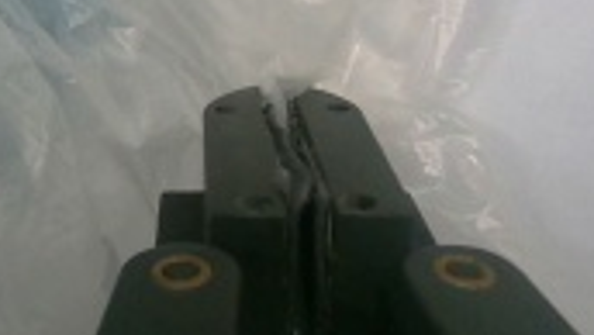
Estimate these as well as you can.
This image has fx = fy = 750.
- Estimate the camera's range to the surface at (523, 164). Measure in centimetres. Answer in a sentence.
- The surface at (523, 164) appears at a camera distance of 11.6 cm.
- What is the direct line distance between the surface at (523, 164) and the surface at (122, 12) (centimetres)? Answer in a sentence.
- A straight line from the surface at (523, 164) to the surface at (122, 12) would be 6.7 cm long.
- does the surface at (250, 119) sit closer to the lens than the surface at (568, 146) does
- yes
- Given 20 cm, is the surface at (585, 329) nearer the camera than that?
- yes
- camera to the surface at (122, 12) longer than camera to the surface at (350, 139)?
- yes
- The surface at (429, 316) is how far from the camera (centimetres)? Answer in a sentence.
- The surface at (429, 316) sits 6.7 cm from the camera.
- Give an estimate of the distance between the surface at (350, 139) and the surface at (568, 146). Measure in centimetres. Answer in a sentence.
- The straight-line distance between the surface at (350, 139) and the surface at (568, 146) is 4.5 cm.
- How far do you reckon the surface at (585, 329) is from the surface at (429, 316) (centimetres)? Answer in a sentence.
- The surface at (585, 329) and the surface at (429, 316) are 5.0 cm apart.
